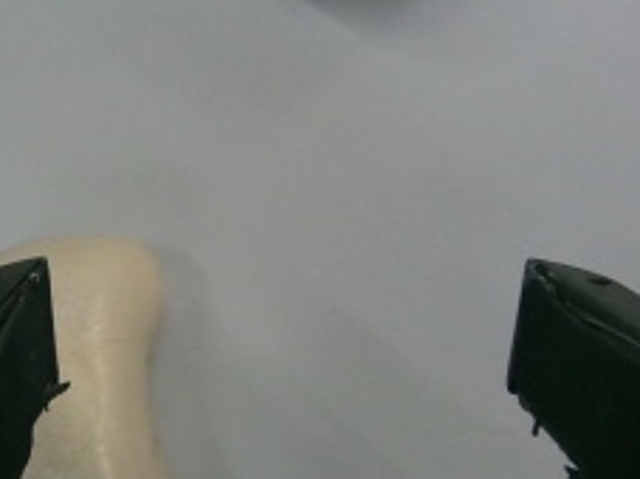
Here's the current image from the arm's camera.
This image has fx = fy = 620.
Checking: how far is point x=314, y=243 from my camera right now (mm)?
Approximately 195 millimeters
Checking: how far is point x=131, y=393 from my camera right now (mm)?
Approximately 142 millimeters
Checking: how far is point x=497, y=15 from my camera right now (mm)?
Approximately 241 millimeters
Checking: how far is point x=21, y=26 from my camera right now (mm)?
Approximately 210 millimeters
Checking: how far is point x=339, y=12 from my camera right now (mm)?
Approximately 231 millimeters
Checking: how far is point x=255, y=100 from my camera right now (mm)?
Approximately 212 millimeters
